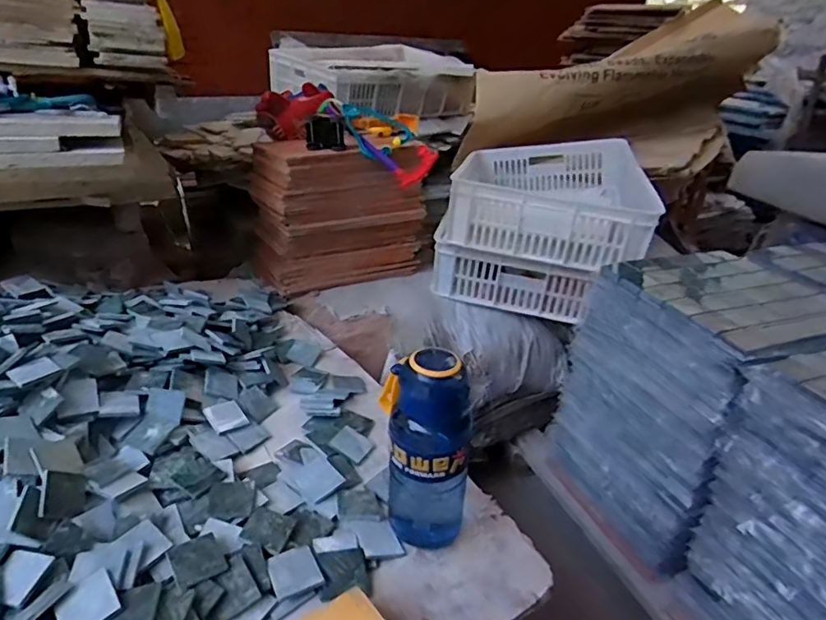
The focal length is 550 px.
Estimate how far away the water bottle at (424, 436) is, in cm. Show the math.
Edge pixels: (422, 348), (433, 550)
Real span ≈ 22.5 cm
Span in pixels = √((433 - 422)² + (550 - 348)²) = 202 px
Distance = focal length · real span / span in pixels = 550 · 22.5 / 202 = 61.3 cm
